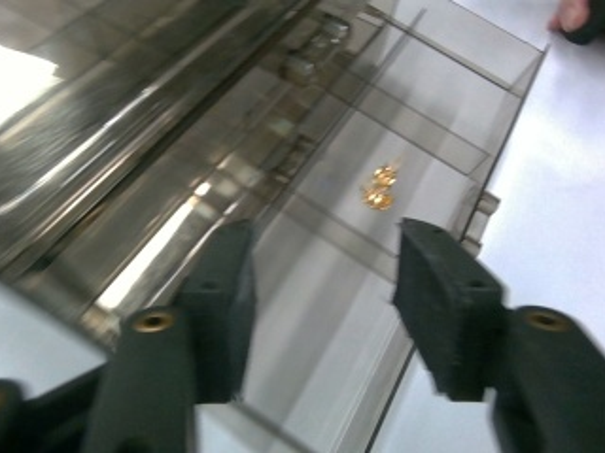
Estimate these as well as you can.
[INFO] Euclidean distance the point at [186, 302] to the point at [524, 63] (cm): 27.2
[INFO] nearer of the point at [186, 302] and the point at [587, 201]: point at [186, 302]
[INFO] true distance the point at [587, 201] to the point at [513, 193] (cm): 4.5
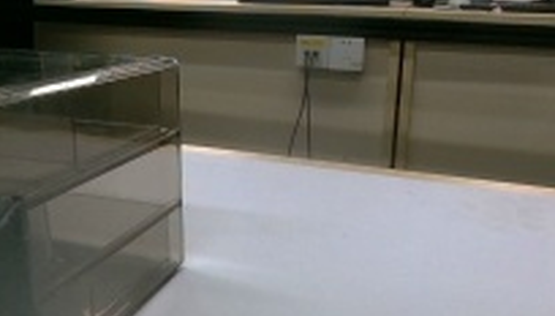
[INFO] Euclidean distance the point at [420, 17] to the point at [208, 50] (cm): 48.8
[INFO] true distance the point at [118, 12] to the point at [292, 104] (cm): 48.8
